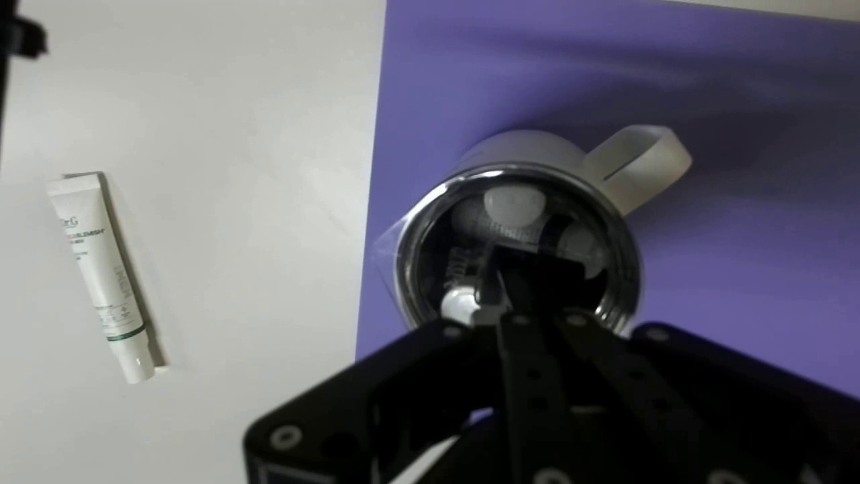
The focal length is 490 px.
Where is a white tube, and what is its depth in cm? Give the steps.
Location: (101, 275)
Opposite edges: (71, 177), (133, 382)
Apparent size = √((133 - 71)² + (382 - 177)²) = 214 px
Real size ≈ 14.2 cm
Depth = focal length · real size / apparent size = 490 · 14.2 / 214 = 32.5 cm
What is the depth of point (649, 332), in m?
0.121
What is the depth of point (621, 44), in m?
0.227
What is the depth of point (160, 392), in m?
0.365
